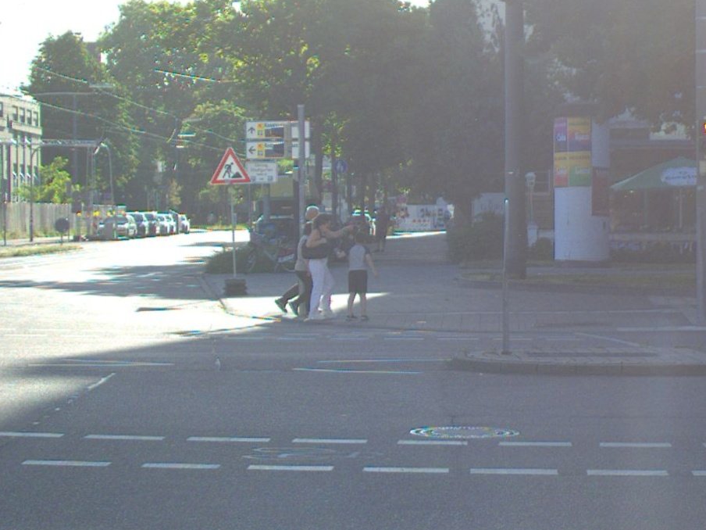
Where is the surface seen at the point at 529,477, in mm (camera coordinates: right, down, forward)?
(1075, 1281, 16222)

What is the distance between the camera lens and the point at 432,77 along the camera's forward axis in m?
75.7

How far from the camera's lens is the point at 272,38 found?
7646 cm

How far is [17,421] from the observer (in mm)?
19348

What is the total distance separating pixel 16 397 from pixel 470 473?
629 centimetres

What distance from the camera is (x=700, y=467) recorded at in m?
16.9

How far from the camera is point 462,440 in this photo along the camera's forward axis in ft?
60.9

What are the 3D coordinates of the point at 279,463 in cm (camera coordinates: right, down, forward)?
(-46, 124, 1689)

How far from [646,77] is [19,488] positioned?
31.5 meters

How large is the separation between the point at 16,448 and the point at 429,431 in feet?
10.4

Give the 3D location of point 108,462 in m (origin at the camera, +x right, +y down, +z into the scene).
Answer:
(-1.50, 1.21, 16.63)

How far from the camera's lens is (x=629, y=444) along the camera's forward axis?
18.3 m

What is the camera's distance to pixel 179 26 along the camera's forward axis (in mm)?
78946

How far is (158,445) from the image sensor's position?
1788 centimetres

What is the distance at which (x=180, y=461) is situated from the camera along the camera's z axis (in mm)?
16750
